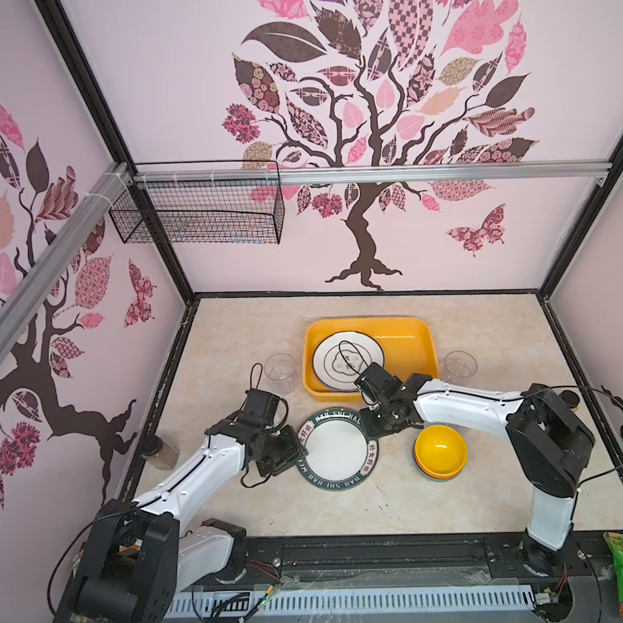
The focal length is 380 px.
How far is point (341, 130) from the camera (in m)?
0.882
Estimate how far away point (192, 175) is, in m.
0.911
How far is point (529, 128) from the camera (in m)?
0.880
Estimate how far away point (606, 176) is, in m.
0.937
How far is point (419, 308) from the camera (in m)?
1.202
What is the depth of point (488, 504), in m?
0.833
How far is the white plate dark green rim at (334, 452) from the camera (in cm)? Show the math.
Edges: (314, 415), (355, 488)
True size ≈ 19.8 cm
Apparent size = √((355 − 314)² + (488 − 415)²) = 84 px
Depth = focal length × true size ÷ apparent size = 380 × 19.8 ÷ 84 = 89.6 cm
